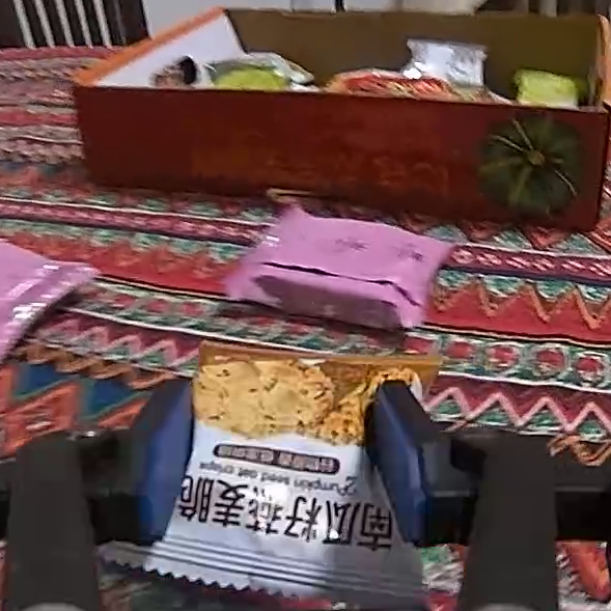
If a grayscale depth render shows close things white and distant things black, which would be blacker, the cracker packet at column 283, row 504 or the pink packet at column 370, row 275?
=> the pink packet
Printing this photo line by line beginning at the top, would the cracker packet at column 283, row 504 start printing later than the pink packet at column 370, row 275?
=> yes
